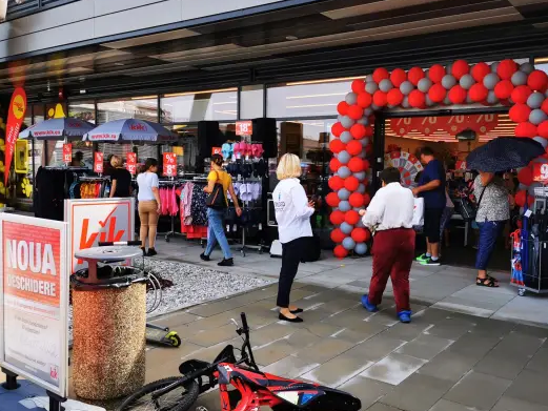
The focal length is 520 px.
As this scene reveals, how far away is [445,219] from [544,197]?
3.62 meters

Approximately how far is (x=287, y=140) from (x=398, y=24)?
3585mm

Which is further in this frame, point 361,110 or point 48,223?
point 361,110

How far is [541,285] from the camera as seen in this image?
22.1 ft

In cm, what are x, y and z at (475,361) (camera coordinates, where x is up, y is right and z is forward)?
(-139, 180, 461)

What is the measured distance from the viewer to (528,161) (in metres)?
6.46

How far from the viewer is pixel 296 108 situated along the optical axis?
10719 mm

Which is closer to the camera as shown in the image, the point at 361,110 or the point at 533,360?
the point at 533,360

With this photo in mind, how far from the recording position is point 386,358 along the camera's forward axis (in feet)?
15.2

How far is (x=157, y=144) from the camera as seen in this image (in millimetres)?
13395

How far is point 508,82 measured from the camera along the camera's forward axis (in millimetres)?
7405

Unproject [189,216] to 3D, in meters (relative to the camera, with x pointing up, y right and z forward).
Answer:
(-0.21, -1.70, 10.57)

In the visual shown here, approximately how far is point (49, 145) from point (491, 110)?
538 inches

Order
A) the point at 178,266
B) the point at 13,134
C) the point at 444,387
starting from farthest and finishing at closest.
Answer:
1. the point at 13,134
2. the point at 178,266
3. the point at 444,387

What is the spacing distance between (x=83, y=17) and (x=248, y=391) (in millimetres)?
8663

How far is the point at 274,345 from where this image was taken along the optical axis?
4.92 meters

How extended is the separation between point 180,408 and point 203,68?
966 centimetres

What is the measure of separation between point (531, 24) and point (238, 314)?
19.6 feet

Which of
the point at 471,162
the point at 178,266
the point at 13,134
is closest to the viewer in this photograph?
the point at 471,162

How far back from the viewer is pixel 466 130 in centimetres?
943

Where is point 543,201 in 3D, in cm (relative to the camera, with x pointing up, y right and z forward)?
(5, 349, 669)

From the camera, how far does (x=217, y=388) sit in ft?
13.3

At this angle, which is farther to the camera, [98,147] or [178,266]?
[98,147]
